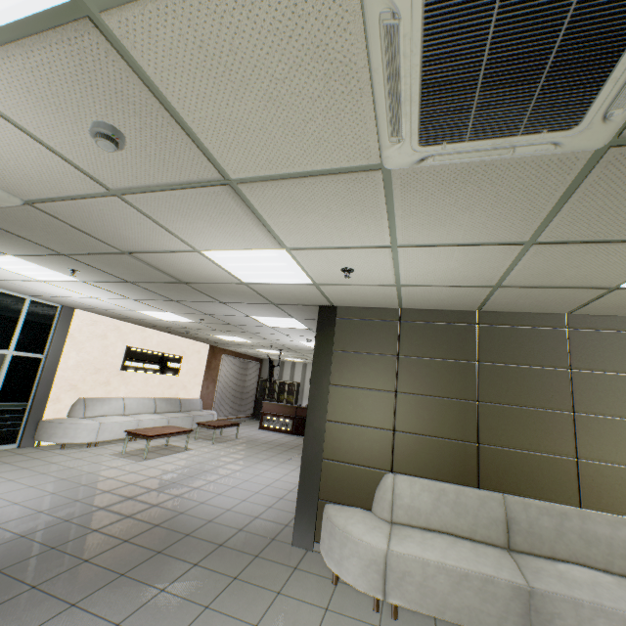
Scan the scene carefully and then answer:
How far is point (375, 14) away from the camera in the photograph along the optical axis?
1.03 m

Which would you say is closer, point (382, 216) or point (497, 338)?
point (382, 216)

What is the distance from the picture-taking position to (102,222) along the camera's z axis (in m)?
2.88

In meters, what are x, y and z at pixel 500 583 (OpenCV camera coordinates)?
(1.67, 2.41, 2.79)

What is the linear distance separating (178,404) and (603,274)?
11.9 meters

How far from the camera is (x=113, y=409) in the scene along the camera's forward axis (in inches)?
346

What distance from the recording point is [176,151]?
183cm

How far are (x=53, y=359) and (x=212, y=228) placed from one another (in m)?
7.39

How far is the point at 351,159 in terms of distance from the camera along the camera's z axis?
174 centimetres

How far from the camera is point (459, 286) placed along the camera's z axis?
3.44 m

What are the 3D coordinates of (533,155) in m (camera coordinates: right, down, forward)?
(1.07, -0.77, 1.52)

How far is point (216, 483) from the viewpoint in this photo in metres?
6.14

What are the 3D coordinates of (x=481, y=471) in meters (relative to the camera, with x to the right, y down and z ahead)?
(2.03, 1.91, 3.76)

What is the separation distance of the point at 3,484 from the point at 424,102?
7.40 m

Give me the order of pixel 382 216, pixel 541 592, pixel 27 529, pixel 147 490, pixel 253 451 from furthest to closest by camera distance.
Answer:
pixel 253 451 → pixel 147 490 → pixel 27 529 → pixel 541 592 → pixel 382 216

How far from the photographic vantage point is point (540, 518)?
3.35m

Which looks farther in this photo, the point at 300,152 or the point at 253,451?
the point at 253,451

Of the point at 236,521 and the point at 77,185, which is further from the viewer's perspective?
the point at 236,521

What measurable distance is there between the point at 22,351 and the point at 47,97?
25.4ft

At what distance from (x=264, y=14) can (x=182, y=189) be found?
53.5 inches

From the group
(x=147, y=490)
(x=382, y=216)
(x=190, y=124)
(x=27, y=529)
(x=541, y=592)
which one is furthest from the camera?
(x=147, y=490)

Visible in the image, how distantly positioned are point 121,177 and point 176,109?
0.90 m

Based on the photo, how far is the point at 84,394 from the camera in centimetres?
828
